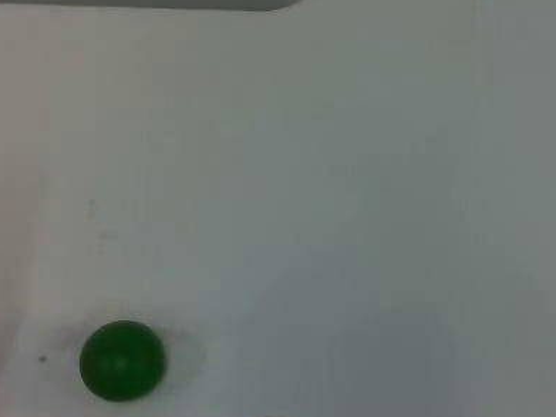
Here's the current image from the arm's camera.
closer one? the point at column 285, row 399 / the point at column 93, row 53

The point at column 285, row 399.

Can you tell how far the point at column 10, row 242 is from the camera?

55.1 centimetres.

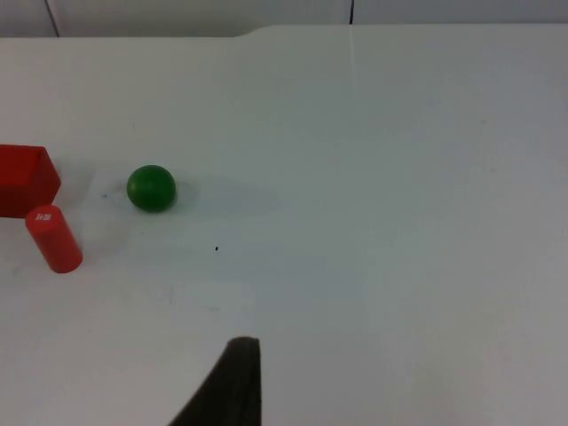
closer one? the point at column 301, row 201 / the point at column 489, row 346

The point at column 489, row 346.

Can you tell how far the point at column 49, row 82 is from the camera?

66.0 centimetres.

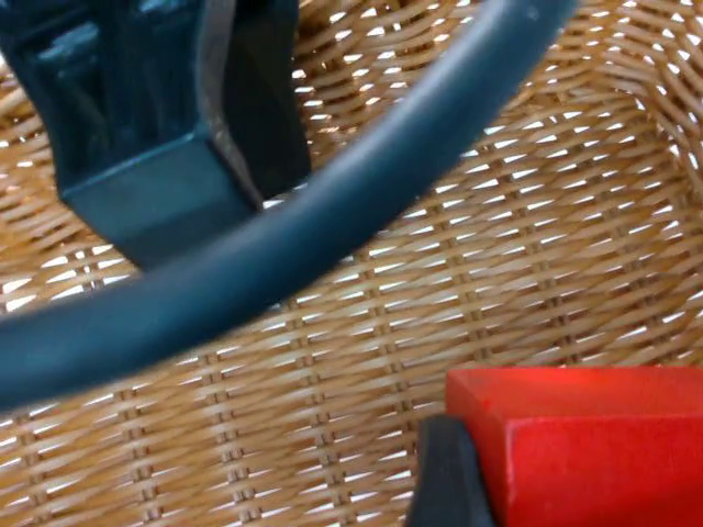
Can you tell how far the point at column 534, row 450 is from the camera?

8.7 centimetres.

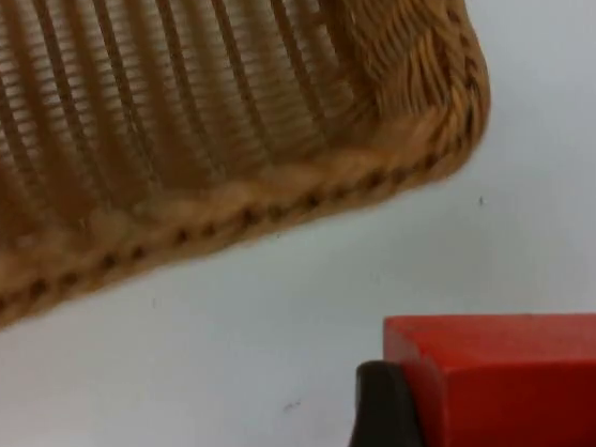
Can you tell how far the point at column 322, row 73 is from the camera?

42.6 centimetres.

